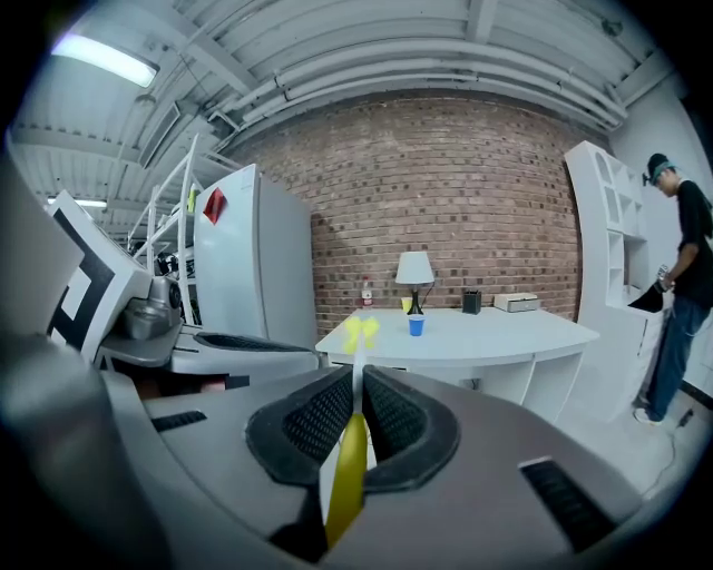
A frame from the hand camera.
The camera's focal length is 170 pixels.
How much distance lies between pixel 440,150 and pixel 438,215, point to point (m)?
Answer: 0.481 m
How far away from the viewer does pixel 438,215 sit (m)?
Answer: 0.974 m
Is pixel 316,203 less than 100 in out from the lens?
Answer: Yes
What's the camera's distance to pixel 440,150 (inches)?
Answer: 36.0 in
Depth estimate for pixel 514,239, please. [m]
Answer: 0.860 m
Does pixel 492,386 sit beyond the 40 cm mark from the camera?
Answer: Yes
